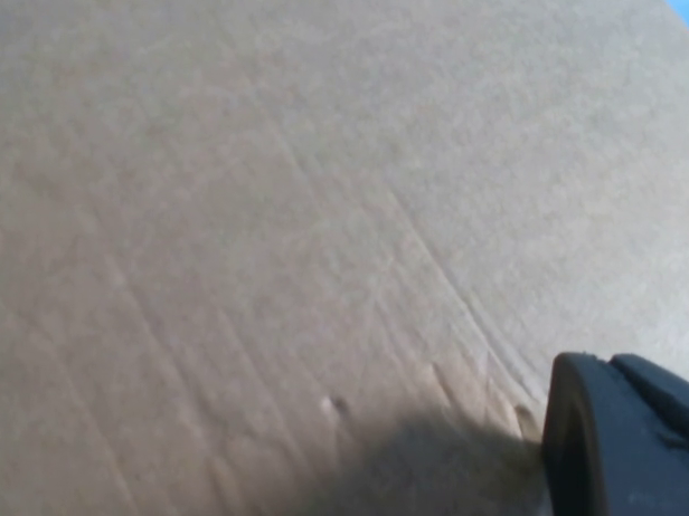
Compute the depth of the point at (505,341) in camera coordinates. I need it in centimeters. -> 12.5
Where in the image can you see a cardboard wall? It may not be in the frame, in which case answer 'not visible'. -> (266,212)
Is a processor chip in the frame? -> Nope.
